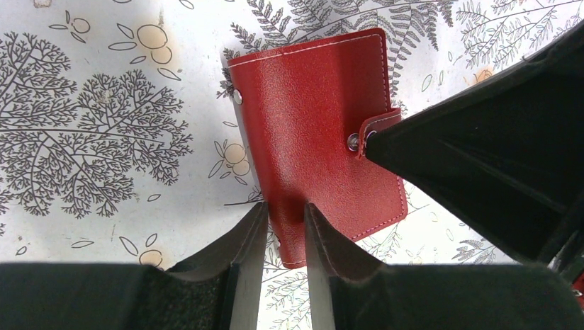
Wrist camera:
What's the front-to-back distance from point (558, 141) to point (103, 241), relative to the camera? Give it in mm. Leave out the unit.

35

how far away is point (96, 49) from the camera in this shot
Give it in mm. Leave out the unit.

117

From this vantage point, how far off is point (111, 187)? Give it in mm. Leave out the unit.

125

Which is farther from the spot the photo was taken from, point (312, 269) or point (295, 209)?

point (295, 209)

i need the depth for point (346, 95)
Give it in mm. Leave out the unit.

145

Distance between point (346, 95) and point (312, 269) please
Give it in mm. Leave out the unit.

83

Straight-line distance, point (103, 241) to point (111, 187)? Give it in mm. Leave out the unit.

24

